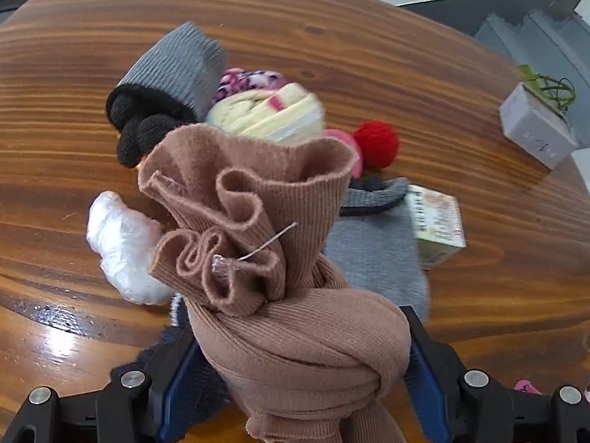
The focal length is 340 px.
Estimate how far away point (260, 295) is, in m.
0.079
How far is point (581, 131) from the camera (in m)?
1.027
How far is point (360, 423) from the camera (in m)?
0.091
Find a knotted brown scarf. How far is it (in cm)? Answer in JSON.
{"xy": [306, 352], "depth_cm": 7.5}
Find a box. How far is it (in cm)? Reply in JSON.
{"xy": [438, 230], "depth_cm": 22.8}
